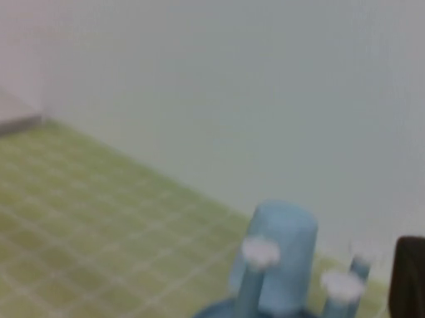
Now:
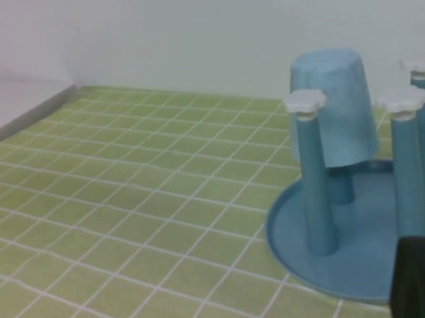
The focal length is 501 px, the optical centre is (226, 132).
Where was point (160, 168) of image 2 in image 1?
[97, 237]
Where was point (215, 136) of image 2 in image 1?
[159, 223]
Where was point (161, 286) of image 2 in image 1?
out of view
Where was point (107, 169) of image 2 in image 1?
[45, 218]
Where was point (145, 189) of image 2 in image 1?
[75, 255]
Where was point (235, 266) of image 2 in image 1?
out of view
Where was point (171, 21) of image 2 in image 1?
[159, 100]
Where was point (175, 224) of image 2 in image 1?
[93, 304]
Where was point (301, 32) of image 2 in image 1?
[269, 161]
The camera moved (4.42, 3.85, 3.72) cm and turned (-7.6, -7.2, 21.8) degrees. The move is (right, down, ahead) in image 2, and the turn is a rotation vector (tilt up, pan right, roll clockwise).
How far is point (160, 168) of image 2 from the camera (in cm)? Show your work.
Same point in image 1: (97, 237)
Lens distortion: small
With the camera's turn undone = (97, 237) rotated by (7.6, 7.2, -21.8) degrees = (197, 196)
Shift in x = 197 - 160 = 37 px
Pixels from centre = 197 - 226 = -29 px
Depth = (focal length * move right - pixels from centre * move ahead) / shift = (501 * 4.42 - (-29) * 3.72) / 37 = (2214.42 - (-107.88)) / 37 = 2322.3 / 37 = 62.8 cm
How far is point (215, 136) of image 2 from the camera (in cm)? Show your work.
Same point in image 1: (159, 223)
Lens distortion: small
With the camera's turn undone = (159, 223) rotated by (7.6, 7.2, -21.8) degrees = (247, 163)
Shift in x = 247 - 215 = 32 px
Pixels from centre = 247 - 226 = 21 px
Depth = (focal length * move right - pixels from centre * move ahead) / shift = (501 * 4.42 - 21 * 3.72) / 32 = (2214.42 - 78.12) / 32 = 2136.3 / 32 = 66.8 cm
